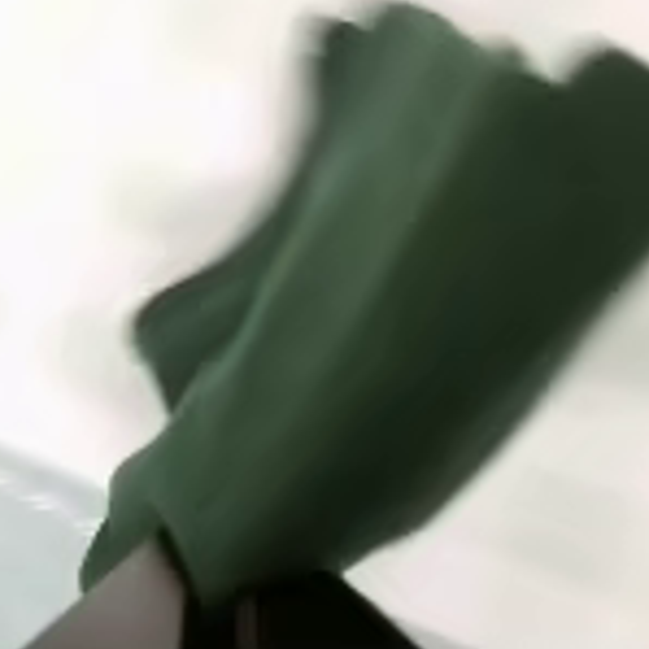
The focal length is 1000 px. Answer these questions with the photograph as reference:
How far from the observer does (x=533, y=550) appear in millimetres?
410

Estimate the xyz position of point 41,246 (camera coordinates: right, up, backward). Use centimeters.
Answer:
(-14.4, 4.0, -49.7)

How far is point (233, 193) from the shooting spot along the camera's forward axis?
455 millimetres

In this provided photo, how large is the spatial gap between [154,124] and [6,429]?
0.18 m

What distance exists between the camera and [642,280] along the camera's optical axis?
1.288 ft

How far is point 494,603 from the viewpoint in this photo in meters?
0.42

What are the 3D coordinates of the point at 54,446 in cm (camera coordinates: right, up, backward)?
(-13.7, -6.2, -49.6)

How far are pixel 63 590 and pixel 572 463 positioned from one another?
25.8 cm

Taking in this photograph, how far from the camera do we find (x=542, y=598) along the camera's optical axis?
0.41 metres

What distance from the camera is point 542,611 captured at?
0.41 m

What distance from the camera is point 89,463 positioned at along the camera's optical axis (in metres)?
0.49

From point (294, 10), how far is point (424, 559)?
0.24m

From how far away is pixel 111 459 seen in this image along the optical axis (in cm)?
48.3

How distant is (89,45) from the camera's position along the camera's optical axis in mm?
480

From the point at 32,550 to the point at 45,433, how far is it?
6.2 cm

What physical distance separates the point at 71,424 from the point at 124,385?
0.126 ft

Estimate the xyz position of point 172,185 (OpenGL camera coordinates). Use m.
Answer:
(-0.072, 0.066, -0.466)

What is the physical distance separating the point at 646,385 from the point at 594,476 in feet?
0.13
